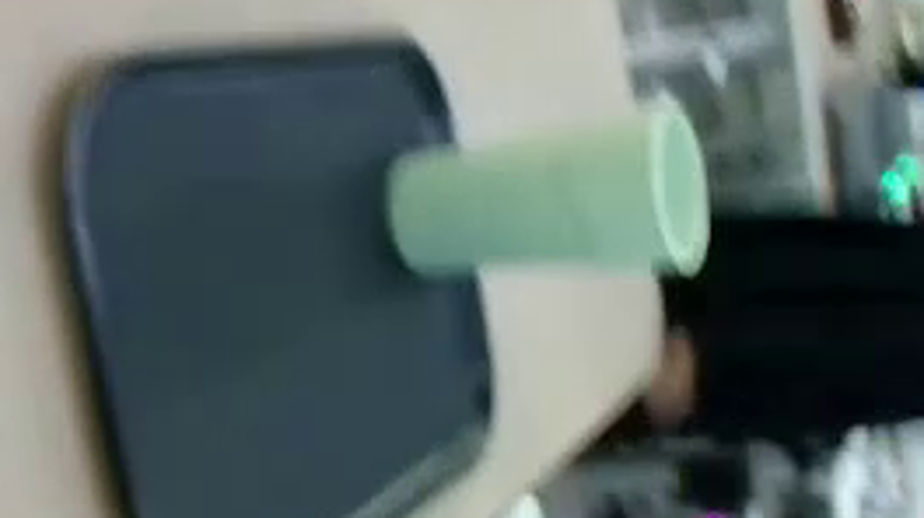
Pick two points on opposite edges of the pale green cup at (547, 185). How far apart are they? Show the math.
Actual size ≈ 17.9 cm
Endpoints: (390, 185), (705, 185)
Size in pixels = 705 − 390 = 315 px
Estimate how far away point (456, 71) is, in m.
0.806
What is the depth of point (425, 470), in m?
0.720
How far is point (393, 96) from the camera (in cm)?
72.3
